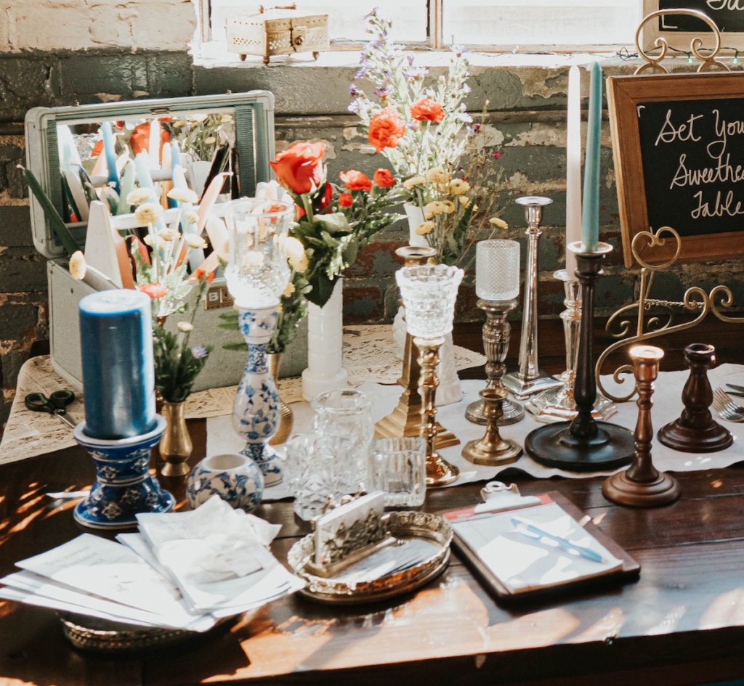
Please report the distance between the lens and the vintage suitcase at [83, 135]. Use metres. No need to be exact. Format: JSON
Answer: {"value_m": 2.1}
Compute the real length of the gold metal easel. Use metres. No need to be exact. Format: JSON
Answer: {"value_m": 0.5}
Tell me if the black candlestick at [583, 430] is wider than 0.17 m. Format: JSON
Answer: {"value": false}
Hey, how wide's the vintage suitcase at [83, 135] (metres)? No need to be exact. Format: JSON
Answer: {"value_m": 0.3}
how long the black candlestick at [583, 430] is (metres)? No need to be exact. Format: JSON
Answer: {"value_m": 0.3}
